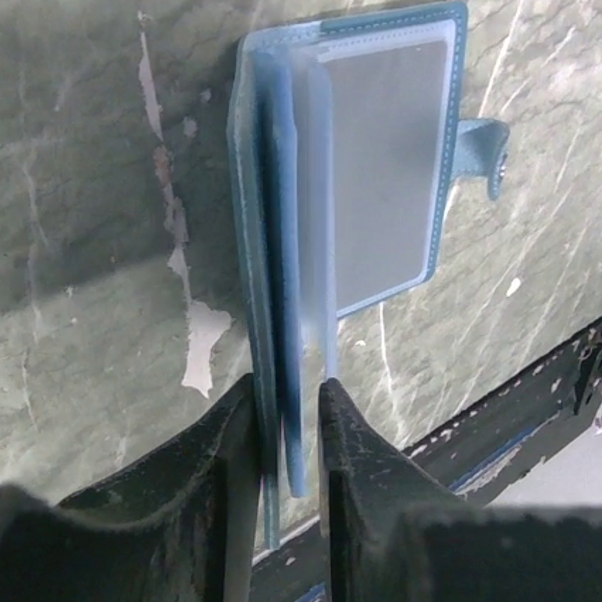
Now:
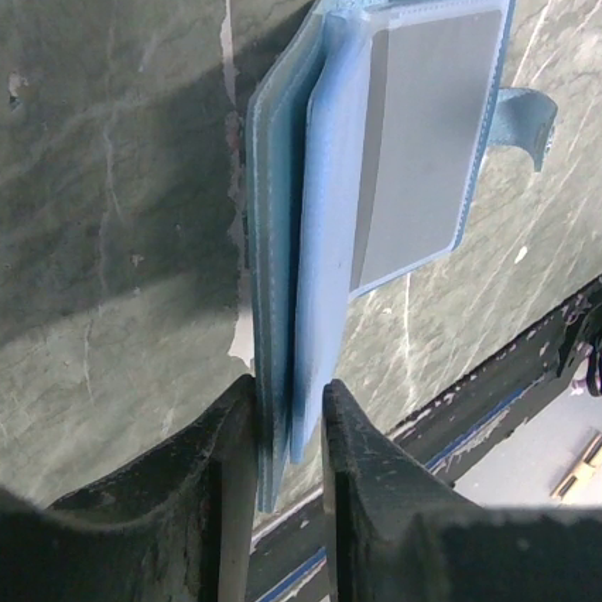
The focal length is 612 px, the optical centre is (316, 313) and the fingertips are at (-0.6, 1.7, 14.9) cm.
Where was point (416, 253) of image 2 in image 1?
[381, 284]
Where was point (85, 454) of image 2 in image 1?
[33, 481]
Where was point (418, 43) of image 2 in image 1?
[354, 75]
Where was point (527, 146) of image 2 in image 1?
[492, 176]
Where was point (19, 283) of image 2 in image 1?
out of view
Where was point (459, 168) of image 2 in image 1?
[419, 199]
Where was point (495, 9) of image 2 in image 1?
[438, 40]
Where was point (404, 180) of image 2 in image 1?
[356, 211]
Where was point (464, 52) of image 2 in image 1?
[407, 84]
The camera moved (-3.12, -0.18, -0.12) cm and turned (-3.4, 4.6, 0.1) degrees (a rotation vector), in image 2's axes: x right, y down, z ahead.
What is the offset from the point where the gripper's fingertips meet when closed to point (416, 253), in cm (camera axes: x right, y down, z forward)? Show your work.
Same point in image 1: (381, 284)
Lens distortion: small
Corrected for the turn = (381, 284) rotated by (3.4, -4.6, -0.1) degrees = (332, 248)
Parallax in x = 332 - 416 = -84 px
Pixels from centre = 332 - 316 = 16 px
Depth = (focal length * move right - pixels from centre * move ahead) / parallax = (612 * (-3.12) - 16 * (-0.12)) / (-84) = (-1909.44 - (-1.92)) / (-84) = -1907.52 / (-84) = 22.7 cm
Right of the camera = (x - centre x) * depth / focal length = (416 - 316) * 22.7 / 612 = 3.7 cm
Down from the camera = (y - centre y) * depth / focal length = (253 - 313) * 22.7 / 612 = -2.2 cm
From the fingertips = (right, down, depth) - fingertips = (3.7, -2.2, 22.7) - (-0.6, 1.7, 14.9) = (4.3, -3.9, 7.8) cm
Between the fingers? no
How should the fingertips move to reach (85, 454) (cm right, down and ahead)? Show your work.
Same point in image 1: (33, 481)
Lens distortion: small
Corrected for the turn = (33, 481) rotated by (3.4, -4.6, -0.1) degrees = (-24, 449)
Parallax in x = -24 - 85 = -109 px
Pixels from centre = -24 - 316 = -340 px
Depth = (focal length * move right - pixels from centre * move ahead) / parallax = (612 * (-3.12) - (-340) * (-0.12)) / (-109) = (-1909.44 - 40.8) / (-109) = -1950.24 / (-109) = 17.9 cm
Right of the camera = (x - centre x) * depth / focal length = (85 - 316) * 17.9 / 612 = -6.8 cm
Down from the camera = (y - centre y) * depth / focal length = (454 - 313) * 17.9 / 612 = 4.1 cm
From the fingertips = (right, down, depth) - fingertips = (-6.8, 4.1, 17.9) - (-0.6, 1.7, 14.9) = (-6.2, 2.4, 3.0) cm
Between the fingers? no
